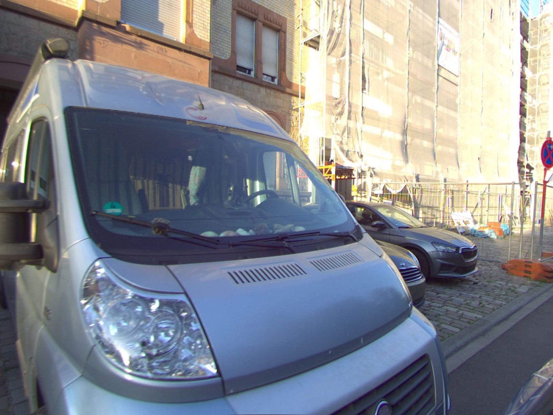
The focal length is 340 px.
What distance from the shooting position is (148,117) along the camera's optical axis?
6.61 feet

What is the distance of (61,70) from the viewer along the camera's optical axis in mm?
1996

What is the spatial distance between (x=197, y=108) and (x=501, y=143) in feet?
77.7

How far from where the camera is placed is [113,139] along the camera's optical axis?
2713mm

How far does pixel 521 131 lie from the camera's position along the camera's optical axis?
1001 inches

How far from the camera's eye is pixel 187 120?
2212 mm

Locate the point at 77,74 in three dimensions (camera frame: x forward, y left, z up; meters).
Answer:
(2.04, 1.20, 0.77)

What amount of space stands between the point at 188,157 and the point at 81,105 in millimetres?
612

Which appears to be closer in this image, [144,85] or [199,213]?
[199,213]

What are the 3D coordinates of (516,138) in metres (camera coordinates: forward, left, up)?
(22.99, -15.83, 4.37)

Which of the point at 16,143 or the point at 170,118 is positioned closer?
the point at 170,118

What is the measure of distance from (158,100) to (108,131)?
2.05 feet

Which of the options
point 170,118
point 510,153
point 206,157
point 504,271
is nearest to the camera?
point 170,118

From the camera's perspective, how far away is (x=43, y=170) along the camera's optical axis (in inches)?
85.0

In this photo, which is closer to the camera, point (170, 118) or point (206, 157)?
point (170, 118)

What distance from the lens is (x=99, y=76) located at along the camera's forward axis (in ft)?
6.84

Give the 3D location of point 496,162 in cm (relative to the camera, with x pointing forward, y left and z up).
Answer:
(2014, -1273, 250)

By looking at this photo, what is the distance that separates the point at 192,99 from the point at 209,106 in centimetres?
12

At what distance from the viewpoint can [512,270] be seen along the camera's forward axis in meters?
7.60

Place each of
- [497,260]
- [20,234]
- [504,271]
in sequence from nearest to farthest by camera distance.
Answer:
[20,234]
[504,271]
[497,260]

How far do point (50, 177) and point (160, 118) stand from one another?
91 cm

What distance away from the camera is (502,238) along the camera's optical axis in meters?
14.2

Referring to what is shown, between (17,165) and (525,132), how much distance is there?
31580 mm
